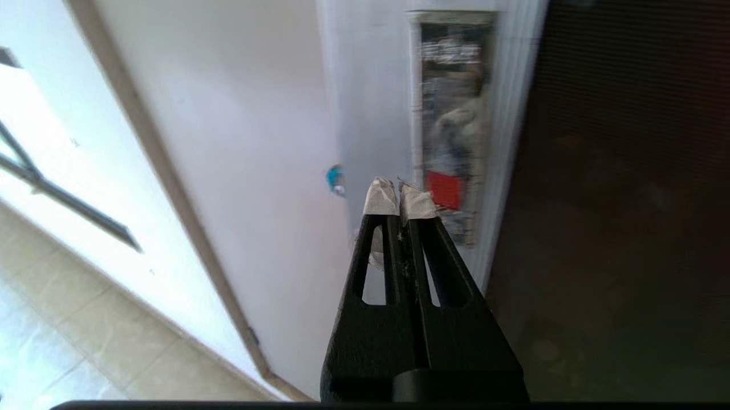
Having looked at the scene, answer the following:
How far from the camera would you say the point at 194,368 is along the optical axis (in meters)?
1.60

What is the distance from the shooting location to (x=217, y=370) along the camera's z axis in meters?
1.57

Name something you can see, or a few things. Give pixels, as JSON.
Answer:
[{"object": "latch", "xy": [443, 189]}, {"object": "floor tiles", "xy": [68, 353]}]

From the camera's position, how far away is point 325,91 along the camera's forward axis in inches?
16.38

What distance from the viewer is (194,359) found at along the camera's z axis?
1625 millimetres
